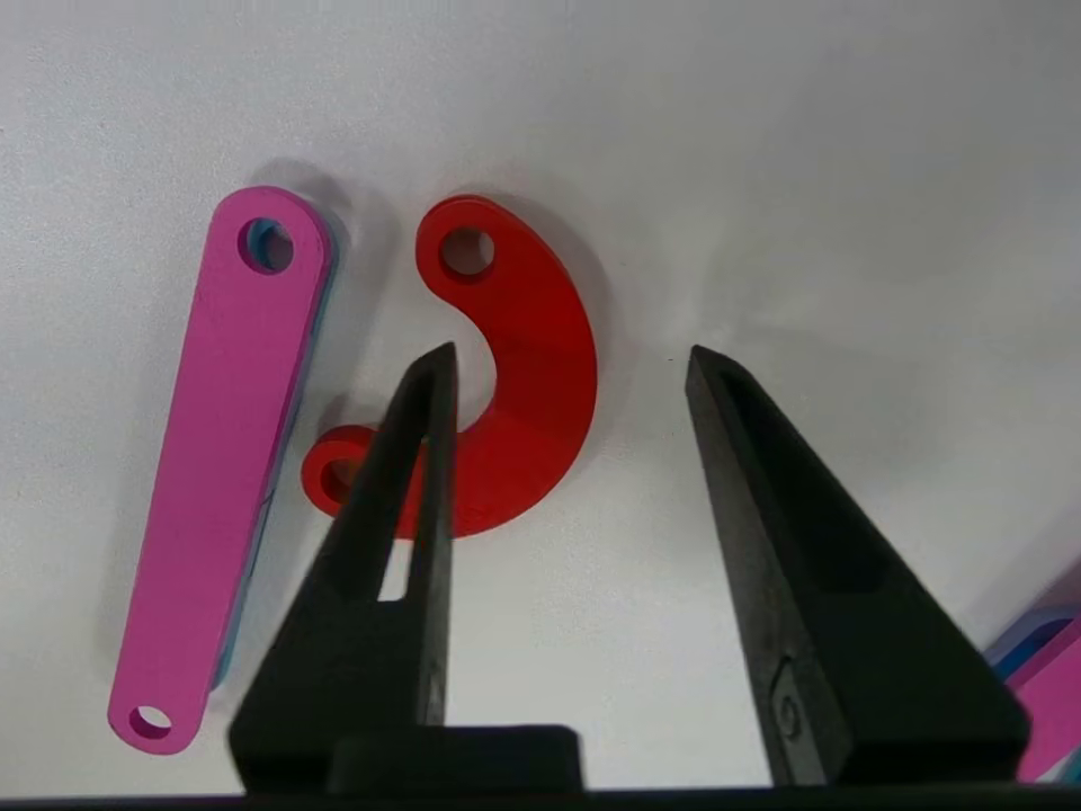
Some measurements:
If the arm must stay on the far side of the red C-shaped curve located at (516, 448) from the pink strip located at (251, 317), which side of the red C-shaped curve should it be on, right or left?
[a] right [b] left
[a]
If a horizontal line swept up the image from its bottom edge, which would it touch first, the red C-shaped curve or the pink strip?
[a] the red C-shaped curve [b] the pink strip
[a]
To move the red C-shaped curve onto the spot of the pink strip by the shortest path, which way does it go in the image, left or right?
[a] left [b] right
[a]
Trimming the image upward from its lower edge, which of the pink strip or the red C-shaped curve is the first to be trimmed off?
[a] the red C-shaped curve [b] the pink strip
[a]
